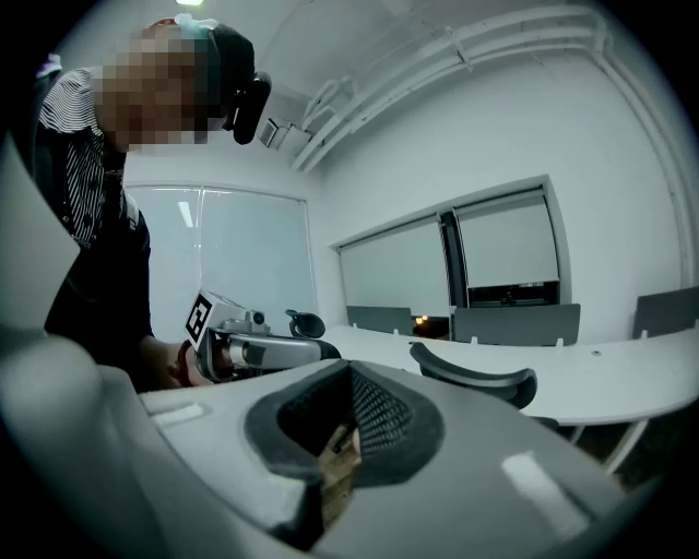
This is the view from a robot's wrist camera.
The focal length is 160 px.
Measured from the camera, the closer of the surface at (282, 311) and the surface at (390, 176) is the surface at (390, 176).
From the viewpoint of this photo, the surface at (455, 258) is 119 cm away.
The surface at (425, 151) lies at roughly 109 cm from the camera.
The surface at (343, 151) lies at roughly 177 cm from the camera.
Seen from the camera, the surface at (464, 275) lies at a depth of 115 cm.
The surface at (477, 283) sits 108 cm from the camera.
